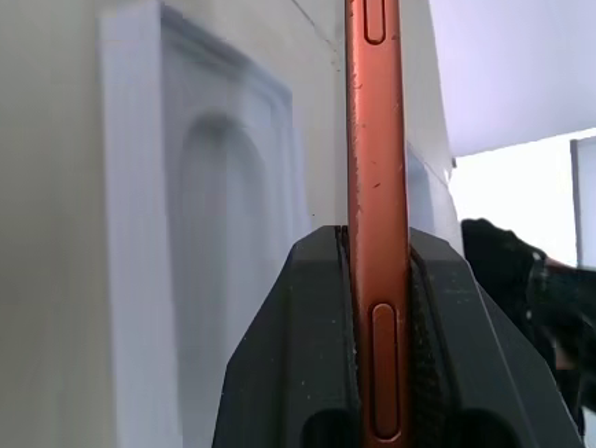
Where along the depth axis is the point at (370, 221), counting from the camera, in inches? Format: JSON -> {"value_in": 3.0}
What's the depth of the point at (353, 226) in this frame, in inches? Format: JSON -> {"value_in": 3.0}
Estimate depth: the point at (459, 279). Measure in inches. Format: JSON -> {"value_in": 2.9}
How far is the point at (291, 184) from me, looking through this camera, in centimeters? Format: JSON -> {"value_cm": 22.8}
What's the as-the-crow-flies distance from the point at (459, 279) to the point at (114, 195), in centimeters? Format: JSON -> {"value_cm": 9.5}
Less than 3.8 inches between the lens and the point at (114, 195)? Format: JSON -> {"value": false}
